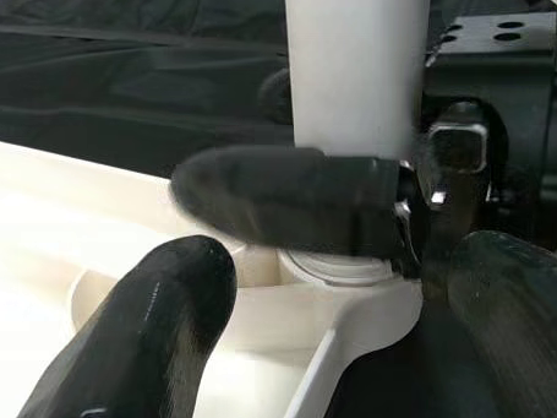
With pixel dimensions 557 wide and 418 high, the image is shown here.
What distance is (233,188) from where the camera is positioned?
125mm

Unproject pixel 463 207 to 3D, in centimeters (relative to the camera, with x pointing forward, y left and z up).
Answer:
(10.8, -4.1, 0.0)

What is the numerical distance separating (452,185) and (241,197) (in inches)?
1.97

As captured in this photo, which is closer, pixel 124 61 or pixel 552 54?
pixel 552 54

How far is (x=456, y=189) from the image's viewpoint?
107 millimetres

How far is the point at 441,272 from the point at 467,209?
0.017 metres

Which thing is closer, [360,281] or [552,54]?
[552,54]

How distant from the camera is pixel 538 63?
0.108m

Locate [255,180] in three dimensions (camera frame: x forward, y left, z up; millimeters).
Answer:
(123, 6, 7)

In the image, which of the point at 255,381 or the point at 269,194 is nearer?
the point at 269,194

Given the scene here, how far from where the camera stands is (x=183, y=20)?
0.585 meters

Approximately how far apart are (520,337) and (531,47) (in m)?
0.076

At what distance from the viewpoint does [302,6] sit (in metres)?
0.133

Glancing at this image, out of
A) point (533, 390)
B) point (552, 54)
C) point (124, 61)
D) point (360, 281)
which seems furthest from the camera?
point (124, 61)

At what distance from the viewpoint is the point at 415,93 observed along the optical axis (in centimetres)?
13.4

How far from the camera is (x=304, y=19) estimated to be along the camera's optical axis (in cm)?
13.3

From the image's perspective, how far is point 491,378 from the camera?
0.079m

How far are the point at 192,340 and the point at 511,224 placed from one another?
0.260 feet

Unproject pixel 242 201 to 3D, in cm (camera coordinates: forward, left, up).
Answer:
(12.4, 0.9, 0.2)

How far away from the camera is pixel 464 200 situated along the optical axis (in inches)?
4.24

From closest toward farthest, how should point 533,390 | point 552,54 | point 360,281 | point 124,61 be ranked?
point 533,390 → point 552,54 → point 360,281 → point 124,61

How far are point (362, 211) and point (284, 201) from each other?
0.75 inches

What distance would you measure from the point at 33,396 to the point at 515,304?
0.066m
